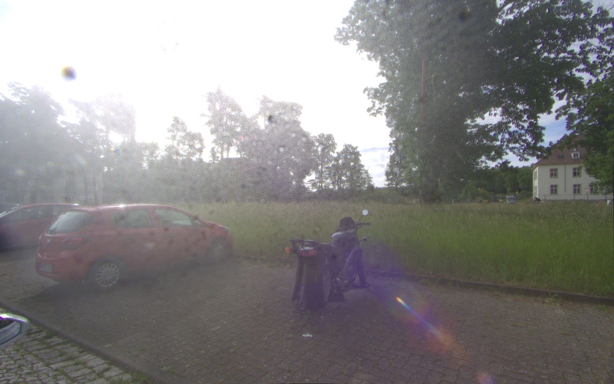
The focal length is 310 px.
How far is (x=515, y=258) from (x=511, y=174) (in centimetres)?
2412

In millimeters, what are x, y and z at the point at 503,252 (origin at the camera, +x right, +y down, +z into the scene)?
(3741, 999, 5996)

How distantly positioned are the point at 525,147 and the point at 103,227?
91.4 ft

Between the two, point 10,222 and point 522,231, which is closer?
point 522,231

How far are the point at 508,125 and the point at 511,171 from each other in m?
3.95

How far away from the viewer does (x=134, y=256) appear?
5.83 meters

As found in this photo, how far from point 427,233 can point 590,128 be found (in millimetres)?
44863

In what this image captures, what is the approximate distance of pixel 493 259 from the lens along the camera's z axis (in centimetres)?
571

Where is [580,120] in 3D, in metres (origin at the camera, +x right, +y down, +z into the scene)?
(34.83, -9.45, 39.98)

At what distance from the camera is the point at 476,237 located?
7139 mm

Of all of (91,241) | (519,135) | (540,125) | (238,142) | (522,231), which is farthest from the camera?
(238,142)

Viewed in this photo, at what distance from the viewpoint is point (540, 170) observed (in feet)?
251

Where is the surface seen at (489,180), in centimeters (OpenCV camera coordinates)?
(1351, -122, 2324)

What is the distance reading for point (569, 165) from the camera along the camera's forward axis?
73.8m

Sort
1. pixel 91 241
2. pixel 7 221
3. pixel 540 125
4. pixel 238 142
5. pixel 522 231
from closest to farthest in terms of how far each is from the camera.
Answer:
pixel 91 241, pixel 522 231, pixel 7 221, pixel 540 125, pixel 238 142

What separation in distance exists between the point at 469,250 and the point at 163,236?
609cm

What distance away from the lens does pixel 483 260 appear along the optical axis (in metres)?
5.79

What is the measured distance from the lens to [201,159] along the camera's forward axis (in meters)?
74.0

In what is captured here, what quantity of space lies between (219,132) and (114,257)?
150 feet

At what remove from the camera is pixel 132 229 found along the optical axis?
231 inches

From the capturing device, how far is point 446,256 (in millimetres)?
6141

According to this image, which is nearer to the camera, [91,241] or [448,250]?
[91,241]

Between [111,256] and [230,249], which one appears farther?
[230,249]
